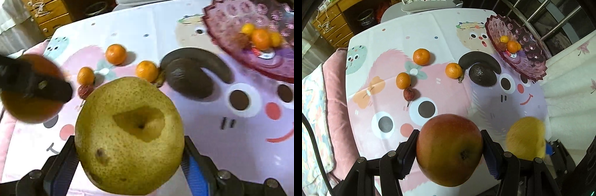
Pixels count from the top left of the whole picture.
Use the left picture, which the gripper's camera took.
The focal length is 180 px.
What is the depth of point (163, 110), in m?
0.099
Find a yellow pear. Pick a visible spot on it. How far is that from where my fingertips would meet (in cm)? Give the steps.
Where the fingertips would meet: at (130, 140), depth ≈ 12.9 cm
Yellow pear: at (129, 135), depth ≈ 8.9 cm
Ahead = object depth - fingertip depth = 8.9 - 12.9 = -4.0 cm
Right of the fingertips ≈ -0.1 cm
Down from the fingertips ≈ -1.4 cm
Distance = sqrt(ahead^2 + right^2 + down^2) = sqrt((-4.0)^2 + (-0.1)^2 + (-1.4)^2) = 4.2 cm
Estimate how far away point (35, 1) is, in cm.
116.1
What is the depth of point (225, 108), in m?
0.255
